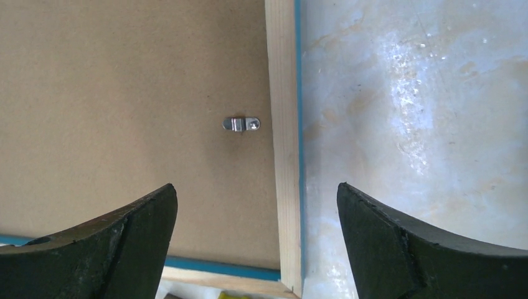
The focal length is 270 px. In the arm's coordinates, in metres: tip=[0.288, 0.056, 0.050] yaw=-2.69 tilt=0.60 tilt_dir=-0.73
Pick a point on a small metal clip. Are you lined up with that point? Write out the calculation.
Small metal clip: at (235, 124)
Where the gripper would land if lowered vertically: (269, 168)
Gap right in the picture ≈ -0.021 m
Gap up in the picture ≈ 0.029 m
Picture right, in the arm's axes = (cos(yaw), sin(yaw)) = (cos(-2.69), sin(-2.69)) = (-0.900, -0.436)
Picture up, in the arm's axes = (-sin(yaw), cos(yaw)) = (0.436, -0.900)
Move = gap right × picture right + gap up × picture up = -0.021 × (-0.900, -0.436) + 0.029 × (0.436, -0.900) = (0.032, -0.017) m
Target = tip + move = (0.288, 0.056) + (0.032, -0.017) = (0.320, 0.039) m
Length of the move = √(0.032² + (-0.017)²) = 0.036 m
Lined up (within 0.02 m)? 0.036 ≥ 0.02, so no
